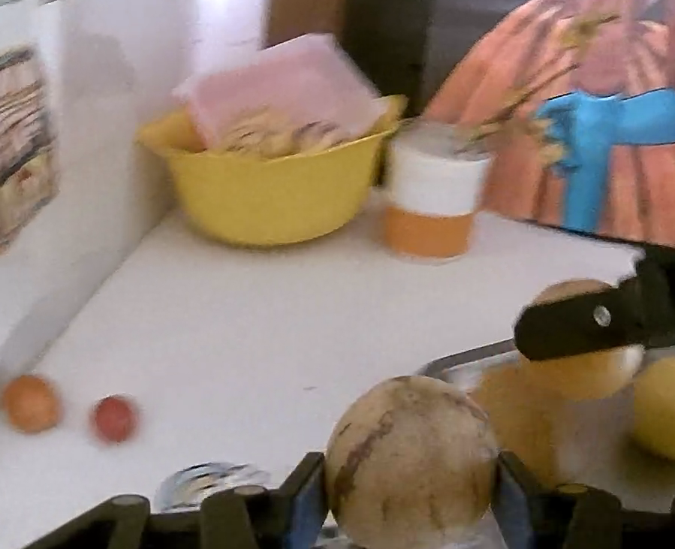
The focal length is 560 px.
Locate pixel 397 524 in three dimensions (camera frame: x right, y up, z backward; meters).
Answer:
(0.013, -0.059, -0.123)

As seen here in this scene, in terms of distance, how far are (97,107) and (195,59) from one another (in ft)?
0.671

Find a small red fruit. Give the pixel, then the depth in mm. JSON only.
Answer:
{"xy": [114, 419], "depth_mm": 259}

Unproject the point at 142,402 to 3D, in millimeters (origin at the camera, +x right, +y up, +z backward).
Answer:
(-111, -69, -295)

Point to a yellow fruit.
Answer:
(578,370)

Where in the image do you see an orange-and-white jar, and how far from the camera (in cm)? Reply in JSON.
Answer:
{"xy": [433, 201], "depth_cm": 43.8}

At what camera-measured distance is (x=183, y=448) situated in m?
0.266

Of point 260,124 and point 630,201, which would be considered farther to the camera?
point 630,201

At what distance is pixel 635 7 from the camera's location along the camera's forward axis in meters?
0.645

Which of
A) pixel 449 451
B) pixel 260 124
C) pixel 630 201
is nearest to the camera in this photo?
pixel 449 451

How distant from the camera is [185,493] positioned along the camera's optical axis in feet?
0.790

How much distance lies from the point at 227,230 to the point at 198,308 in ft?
0.272

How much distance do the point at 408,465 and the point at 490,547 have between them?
0.439ft

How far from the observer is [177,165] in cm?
41.4

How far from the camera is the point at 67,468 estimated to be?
24.4cm

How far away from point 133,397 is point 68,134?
17.3 centimetres

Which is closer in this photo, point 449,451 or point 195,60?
point 449,451

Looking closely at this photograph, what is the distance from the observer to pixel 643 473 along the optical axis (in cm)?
25.5

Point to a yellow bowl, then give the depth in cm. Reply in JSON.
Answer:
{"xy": [263, 185], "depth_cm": 40.0}

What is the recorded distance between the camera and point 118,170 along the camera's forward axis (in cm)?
41.4

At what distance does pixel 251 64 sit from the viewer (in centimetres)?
43.5

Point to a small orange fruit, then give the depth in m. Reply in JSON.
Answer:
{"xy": [29, 402], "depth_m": 0.253}
